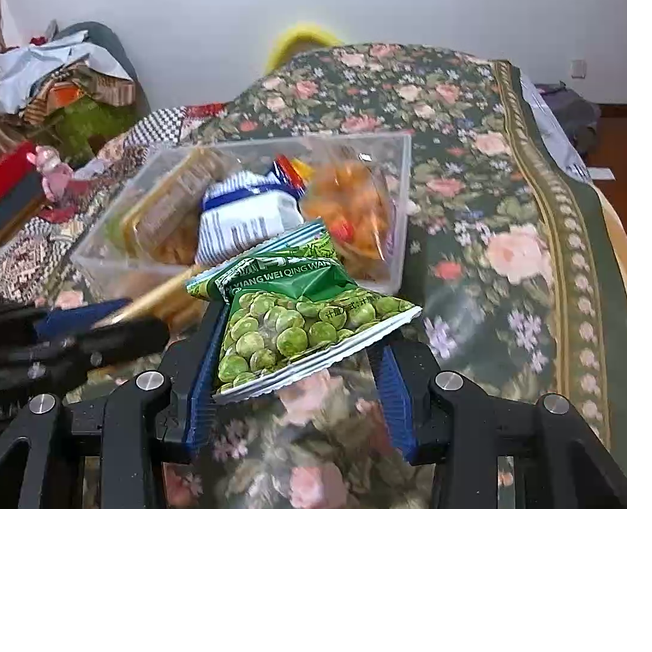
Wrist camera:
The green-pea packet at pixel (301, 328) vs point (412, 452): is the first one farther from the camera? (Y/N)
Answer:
Y.
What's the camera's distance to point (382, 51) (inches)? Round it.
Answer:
About 27 inches from the camera.
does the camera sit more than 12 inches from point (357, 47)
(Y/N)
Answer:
Y.
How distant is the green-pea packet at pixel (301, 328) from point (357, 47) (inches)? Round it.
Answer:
31 inches or so.
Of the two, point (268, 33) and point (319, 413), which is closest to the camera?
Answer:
Point (319, 413) is closer to the camera.
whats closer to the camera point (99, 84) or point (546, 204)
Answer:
Should be point (546, 204).
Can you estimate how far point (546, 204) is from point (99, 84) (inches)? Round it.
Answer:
Approximately 69 inches.
